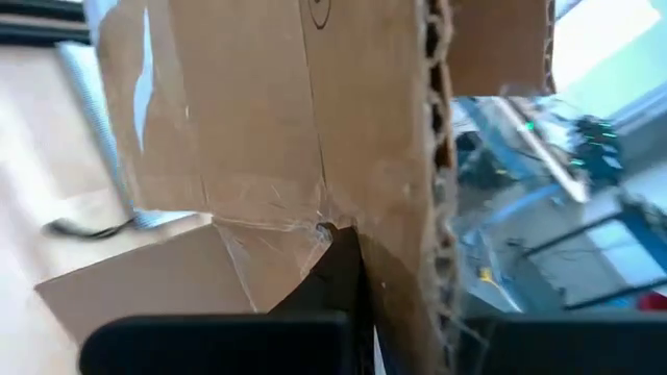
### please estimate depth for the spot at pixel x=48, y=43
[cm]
I'd say 44 centimetres.

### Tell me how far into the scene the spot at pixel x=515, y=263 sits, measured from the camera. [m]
Somewhere near 2.51 metres.

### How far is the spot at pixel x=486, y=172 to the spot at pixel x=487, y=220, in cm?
About 47 centimetres, straight-line.

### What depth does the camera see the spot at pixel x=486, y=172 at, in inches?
87 inches, roughly.

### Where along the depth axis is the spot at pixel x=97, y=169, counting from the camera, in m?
Roughly 0.39 metres.

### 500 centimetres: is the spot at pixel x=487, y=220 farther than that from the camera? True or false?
False.

